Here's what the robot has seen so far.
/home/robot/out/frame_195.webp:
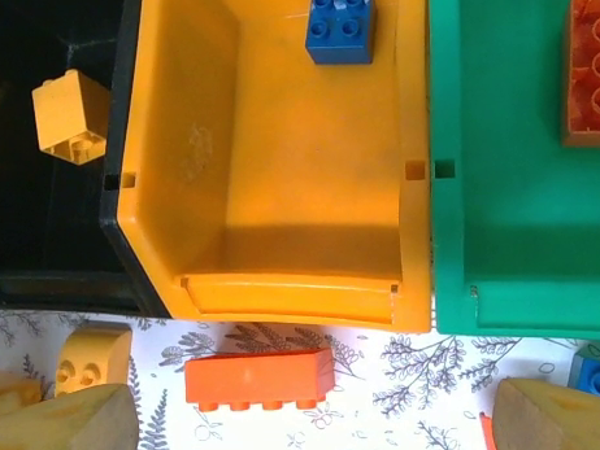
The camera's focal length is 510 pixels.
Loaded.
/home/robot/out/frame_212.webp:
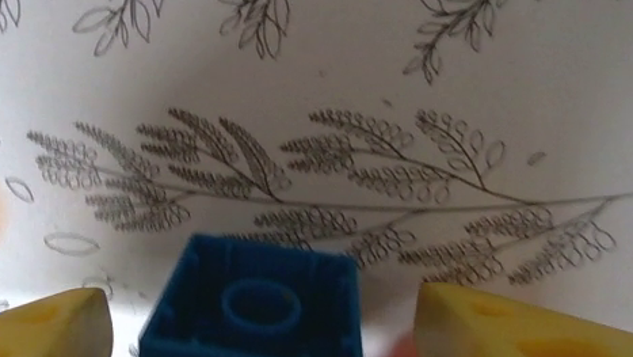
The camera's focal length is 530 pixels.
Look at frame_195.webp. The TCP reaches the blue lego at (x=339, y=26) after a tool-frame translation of 2 cm right, 5 cm up and 20 cm forward.
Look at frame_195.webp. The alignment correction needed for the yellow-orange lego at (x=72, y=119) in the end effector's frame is 13 cm left and 0 cm up.
